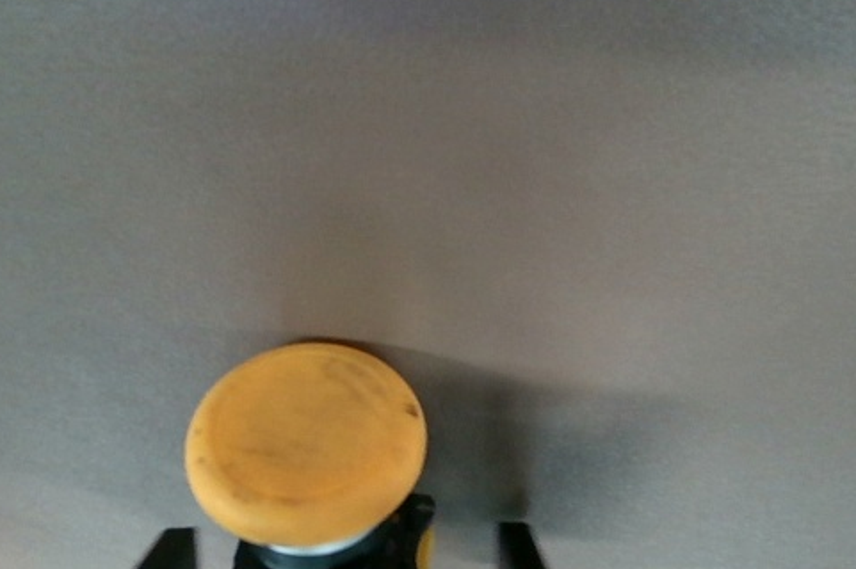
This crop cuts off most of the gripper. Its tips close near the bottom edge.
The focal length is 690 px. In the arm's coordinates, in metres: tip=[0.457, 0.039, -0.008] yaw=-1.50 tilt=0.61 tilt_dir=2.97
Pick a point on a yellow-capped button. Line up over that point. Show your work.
Yellow-capped button: at (305, 450)
Where the gripper would land: (348, 554)
Offset right in the picture ~ 0.001 m
Offset up in the picture ~ 0.064 m
Picture right, in the arm's axes = (cos(yaw), sin(yaw)) = (cos(-1.50), sin(-1.50)) = (0.071, -0.997)
Picture up, in the arm's axes = (-sin(yaw), cos(yaw)) = (0.997, 0.071)
Move = offset right * picture right + offset up * picture up = 0.001 * (0.071, -0.997) + 0.064 * (0.997, 0.071) = (0.064, 0.004) m
New position = tip + move = (0.457, 0.039) + (0.064, 0.004) = (0.521, 0.043) m
Length of the move = sqrt(0.064**2 + 0.004**2) = 0.064 m
Lined up already (within 0.02 m)? 0.064 >= 0.02, so no
